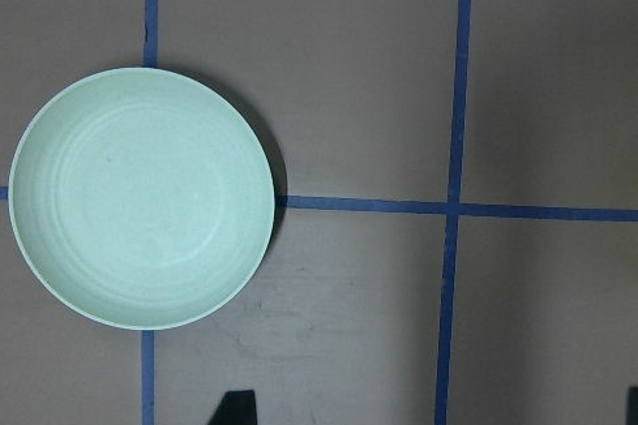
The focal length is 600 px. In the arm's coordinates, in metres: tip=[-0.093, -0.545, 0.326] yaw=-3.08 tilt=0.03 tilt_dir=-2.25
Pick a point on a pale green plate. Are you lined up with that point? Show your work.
Pale green plate: at (142, 196)
Spot straight below the gripper: (399, 220)
Error right in the picture: about -0.206 m
Error up in the picture: about 0.023 m
Picture right, in the arm's axes = (cos(yaw), sin(yaw)) = (cos(-3.08), sin(-3.08)) = (-0.998, -0.062)
Picture up, in the arm's axes = (-sin(yaw), cos(yaw)) = (0.062, -0.998)
Move = error right * picture right + error up * picture up = -0.206 * (-0.998, -0.062) + 0.023 * (0.062, -0.998) = (0.207, -0.010) m
New position = tip + move = (-0.093, -0.545) + (0.207, -0.010) = (0.114, -0.555) m
Distance to move = sqrt(0.207^2 + (-0.010)^2) = 0.207 m
Lined up (within 0.02 m)? 0.207 >= 0.02, so no
